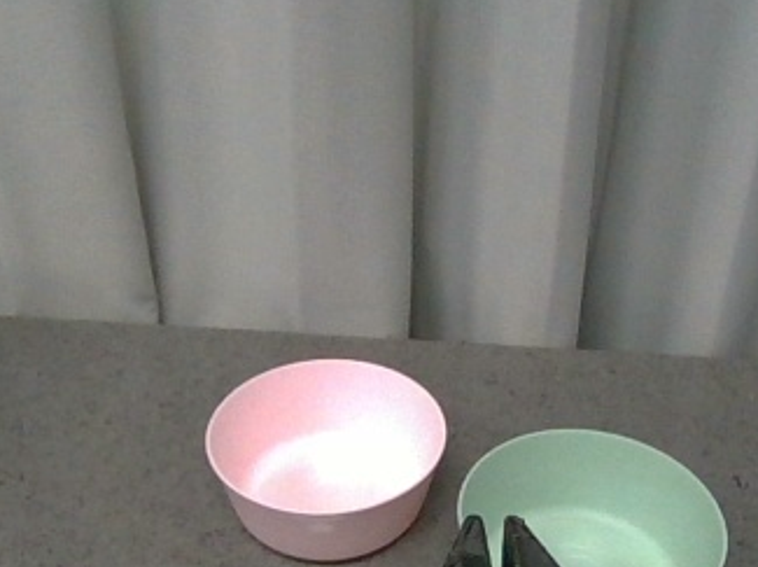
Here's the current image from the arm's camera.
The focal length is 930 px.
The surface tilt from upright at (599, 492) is 21 degrees.
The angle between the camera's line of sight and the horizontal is 30 degrees.
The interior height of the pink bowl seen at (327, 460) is 4 cm.
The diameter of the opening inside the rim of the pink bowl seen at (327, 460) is 11 cm.
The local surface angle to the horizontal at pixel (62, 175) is 83 degrees.
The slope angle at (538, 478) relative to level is 71 degrees.
